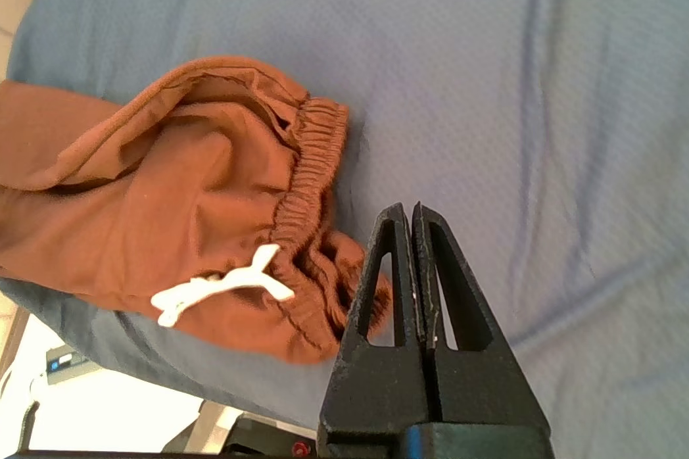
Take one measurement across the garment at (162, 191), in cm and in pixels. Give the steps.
Physical span ≈ 23.8 cm
Endpoints: (125, 310), (204, 58)
Span in pixels = √((204 - 125)² + (310 - 58)²) = 264 px
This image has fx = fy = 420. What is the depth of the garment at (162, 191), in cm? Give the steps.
Depth = focal length × physical span / span in pixels = 420 × 23.8 / 264 = 37.9 cm
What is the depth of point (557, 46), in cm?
32.1
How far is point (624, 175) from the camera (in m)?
0.286
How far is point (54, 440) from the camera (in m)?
1.243
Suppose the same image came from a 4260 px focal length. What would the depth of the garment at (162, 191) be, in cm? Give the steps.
Depth = focal length × physical span / span in pixels = 4260 × 23.8 / 264 = 384.0 cm
